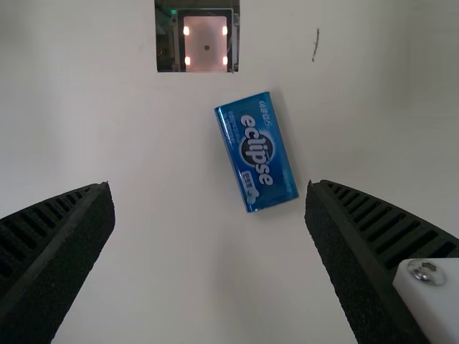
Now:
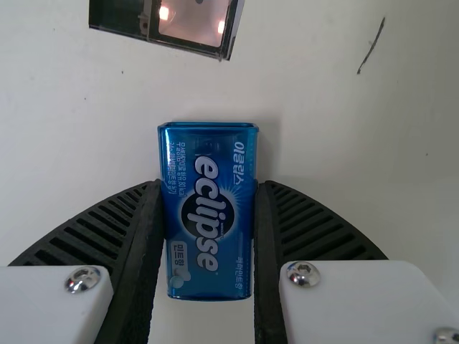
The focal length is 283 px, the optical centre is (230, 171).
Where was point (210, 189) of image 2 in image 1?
[254, 133]
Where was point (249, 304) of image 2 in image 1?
[293, 220]
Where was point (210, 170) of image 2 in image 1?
[250, 122]
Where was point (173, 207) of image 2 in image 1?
[236, 151]
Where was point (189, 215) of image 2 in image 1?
[246, 152]
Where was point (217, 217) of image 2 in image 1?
[263, 148]
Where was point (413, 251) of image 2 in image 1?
[389, 154]
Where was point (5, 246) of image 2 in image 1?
[131, 211]
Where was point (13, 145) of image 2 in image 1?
[132, 142]
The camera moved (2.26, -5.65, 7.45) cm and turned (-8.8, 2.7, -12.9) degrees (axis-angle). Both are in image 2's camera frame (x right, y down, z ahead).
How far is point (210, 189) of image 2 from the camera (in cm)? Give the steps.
Match in image 1: (254, 133)
Lens distortion: small
With the camera's turn undone = (254, 133) rotated by (8.8, -2.7, 12.9) degrees = (254, 93)
Shift in y = 93 − 189 = -96 px
Pixels from centre = 93 − 171 = -78 px
Depth = (focal length × move down − pixels from centre × move ahead) ÷ shift = (283 × (-5.65) − (-78) × 7.45) ÷ (-96) = (-1598.95 − (-581.1)) ÷ (-96) = -1017.85 ÷ (-96) = 10.6 cm
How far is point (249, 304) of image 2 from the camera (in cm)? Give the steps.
Match in image 1: (293, 220)
Lens distortion: small
With the camera's turn undone = (293, 220) rotated by (8.8, -2.7, 12.9) degrees = (271, 187)
Shift in y = 187 − 304 = -117 px
Pixels from centre = 187 − 171 = 16 px
Depth = (focal length × move down − pixels from centre × move ahead) ÷ shift = (283 × (-5.65) − 16 × 7.45) ÷ (-117) = (-1598.95 − 119.2) ÷ (-117) = -1718.15 ÷ (-117) = 14.7 cm
